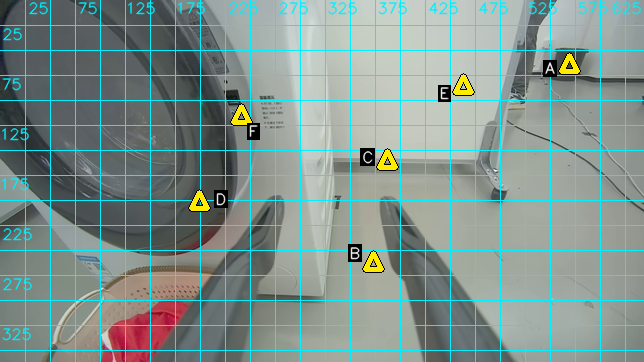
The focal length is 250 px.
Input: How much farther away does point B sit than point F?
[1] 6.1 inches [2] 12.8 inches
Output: 2
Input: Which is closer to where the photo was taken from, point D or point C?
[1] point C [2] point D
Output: 2
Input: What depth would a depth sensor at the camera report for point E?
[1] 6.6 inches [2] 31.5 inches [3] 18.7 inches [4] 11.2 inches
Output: 2
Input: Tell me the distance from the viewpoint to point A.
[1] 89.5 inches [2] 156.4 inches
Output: 1
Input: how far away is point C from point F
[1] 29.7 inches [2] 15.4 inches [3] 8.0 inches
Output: 1
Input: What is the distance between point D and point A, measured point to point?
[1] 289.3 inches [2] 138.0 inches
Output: 2
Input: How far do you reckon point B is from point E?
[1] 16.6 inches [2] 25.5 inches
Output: 2
